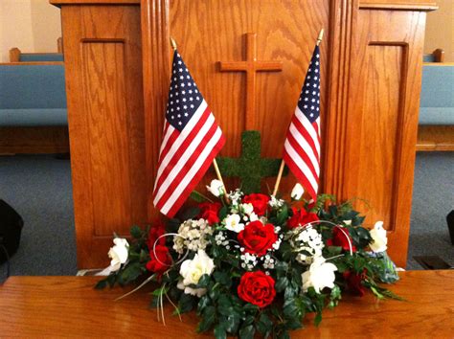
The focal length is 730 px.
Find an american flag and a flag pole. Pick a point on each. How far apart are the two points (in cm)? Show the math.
American flag: pixel (184, 142), depth ≈ 173.6 cm
Flag pole: pixel (283, 161), depth ≈ 179.7 cm
Difference across the image ≈ 24.3 cm
Depth difference = 179.7 - 173.6 = 6.1 cm
Straight-line distance = sqrt(difference across the image^2 + depth difference^2) = sqrt(24.3^2 + 6.1^2) = 25.1 cm
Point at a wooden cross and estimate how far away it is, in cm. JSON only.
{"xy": [251, 75], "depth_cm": 178.9}
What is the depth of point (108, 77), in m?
1.824
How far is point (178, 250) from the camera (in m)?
1.706
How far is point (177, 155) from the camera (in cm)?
173.7
